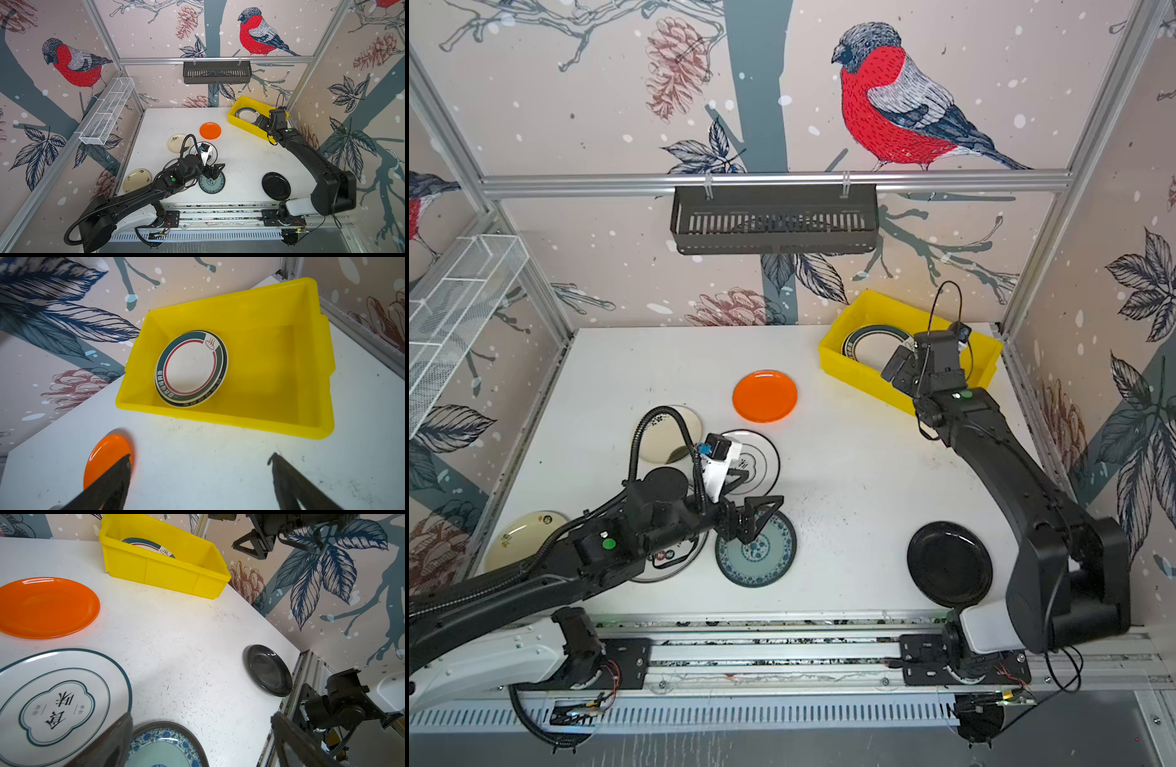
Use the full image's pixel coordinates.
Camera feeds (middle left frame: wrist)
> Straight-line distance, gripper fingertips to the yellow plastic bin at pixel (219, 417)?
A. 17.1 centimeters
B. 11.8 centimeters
B
